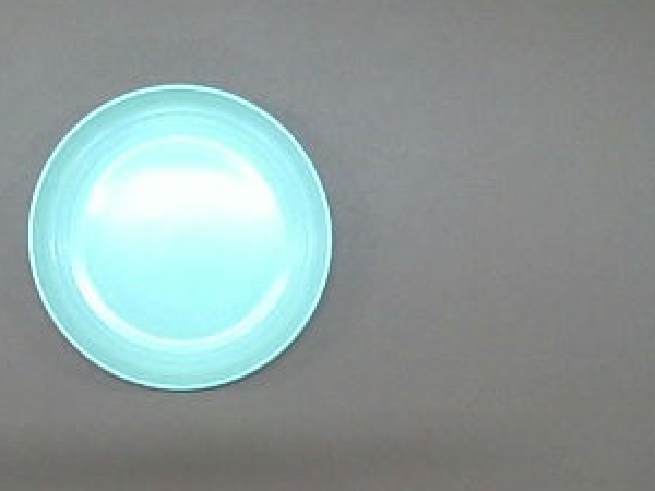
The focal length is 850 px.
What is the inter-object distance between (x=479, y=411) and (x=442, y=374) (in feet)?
0.12

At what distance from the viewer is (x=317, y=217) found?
571 millimetres

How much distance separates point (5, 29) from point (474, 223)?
34.5cm

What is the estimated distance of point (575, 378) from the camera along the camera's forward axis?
1.994 ft

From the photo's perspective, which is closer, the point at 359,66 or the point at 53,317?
the point at 53,317

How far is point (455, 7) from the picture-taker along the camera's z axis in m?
0.61

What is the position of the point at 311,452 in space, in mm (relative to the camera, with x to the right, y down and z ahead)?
(-12, 144, 581)

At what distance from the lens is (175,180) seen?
0.57 m

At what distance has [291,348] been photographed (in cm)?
58.2

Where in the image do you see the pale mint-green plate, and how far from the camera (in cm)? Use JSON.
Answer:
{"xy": [177, 238], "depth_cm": 56.8}

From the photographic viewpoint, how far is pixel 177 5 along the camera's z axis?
0.58 metres

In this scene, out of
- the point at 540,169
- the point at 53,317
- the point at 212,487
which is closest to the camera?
the point at 53,317

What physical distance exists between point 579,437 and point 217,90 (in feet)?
1.13

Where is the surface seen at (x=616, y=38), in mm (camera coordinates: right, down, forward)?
(194, -138, 621)

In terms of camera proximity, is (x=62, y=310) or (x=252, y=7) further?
(x=252, y=7)

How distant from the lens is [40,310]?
560 millimetres

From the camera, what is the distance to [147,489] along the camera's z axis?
56.4cm

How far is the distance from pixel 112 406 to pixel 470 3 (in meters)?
0.37
